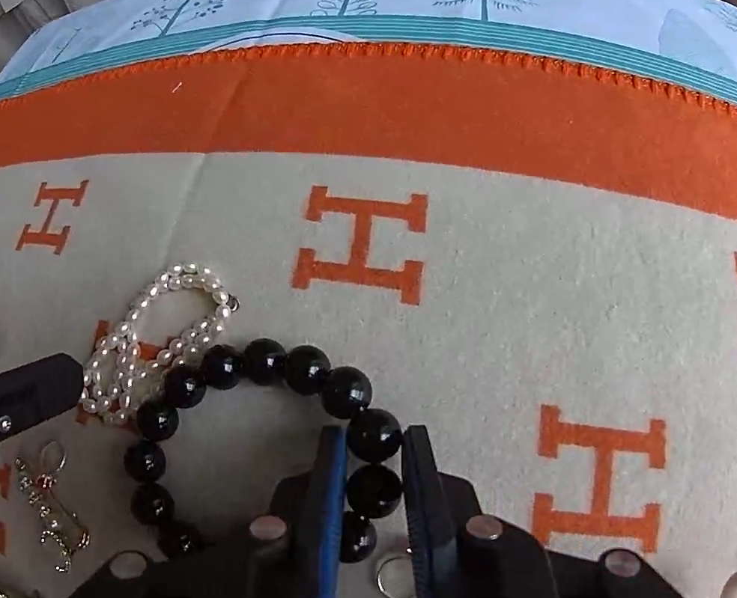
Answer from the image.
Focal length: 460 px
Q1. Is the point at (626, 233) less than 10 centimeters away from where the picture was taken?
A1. No.

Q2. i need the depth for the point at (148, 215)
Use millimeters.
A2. The depth is 188 millimeters.

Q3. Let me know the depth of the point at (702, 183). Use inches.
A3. Roughly 6.2 inches.

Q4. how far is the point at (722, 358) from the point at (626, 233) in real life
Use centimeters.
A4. About 6.0 centimeters.

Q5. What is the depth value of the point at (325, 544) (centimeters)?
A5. The point at (325, 544) sits about 7.1 centimeters away.

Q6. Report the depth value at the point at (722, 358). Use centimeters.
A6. I'd estimate 13.0 centimeters.

